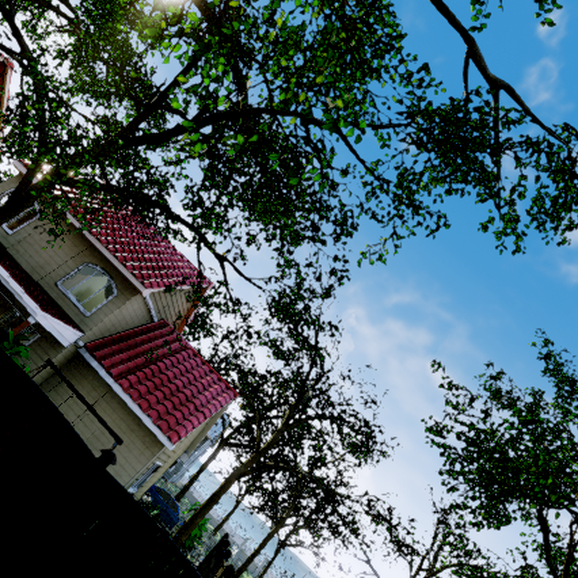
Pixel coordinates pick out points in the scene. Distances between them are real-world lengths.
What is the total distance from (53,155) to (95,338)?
1128cm

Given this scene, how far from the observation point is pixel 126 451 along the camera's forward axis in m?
16.7

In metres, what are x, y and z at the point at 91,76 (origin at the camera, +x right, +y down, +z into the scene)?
(-5.98, -6.51, 13.08)

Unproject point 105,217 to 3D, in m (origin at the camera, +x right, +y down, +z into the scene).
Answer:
(-8.49, -3.40, 20.48)

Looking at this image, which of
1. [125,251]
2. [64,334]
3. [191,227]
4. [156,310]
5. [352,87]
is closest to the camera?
[191,227]

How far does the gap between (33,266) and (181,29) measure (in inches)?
538

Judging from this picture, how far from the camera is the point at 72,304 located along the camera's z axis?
57.4ft

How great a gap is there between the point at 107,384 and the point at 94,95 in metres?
10.6

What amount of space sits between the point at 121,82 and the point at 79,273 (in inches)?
329

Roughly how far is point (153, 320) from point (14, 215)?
10.6 metres

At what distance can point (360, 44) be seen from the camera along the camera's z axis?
13.1m

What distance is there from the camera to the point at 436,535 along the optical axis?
4171 centimetres

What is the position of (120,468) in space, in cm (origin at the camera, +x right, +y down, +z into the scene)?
(-598, 633, 1646)

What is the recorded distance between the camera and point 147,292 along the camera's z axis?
58.6 feet

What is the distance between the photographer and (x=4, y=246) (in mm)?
18102

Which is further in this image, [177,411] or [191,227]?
[177,411]

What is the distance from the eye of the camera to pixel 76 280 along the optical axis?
1987cm

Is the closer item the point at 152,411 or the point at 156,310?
the point at 152,411

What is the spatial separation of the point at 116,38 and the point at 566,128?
1522 centimetres

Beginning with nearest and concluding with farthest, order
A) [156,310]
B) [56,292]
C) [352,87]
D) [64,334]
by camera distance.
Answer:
[352,87]
[64,334]
[56,292]
[156,310]

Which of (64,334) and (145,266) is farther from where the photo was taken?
(145,266)

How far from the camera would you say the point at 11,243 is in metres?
18.2

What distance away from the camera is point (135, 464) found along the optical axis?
1657 centimetres
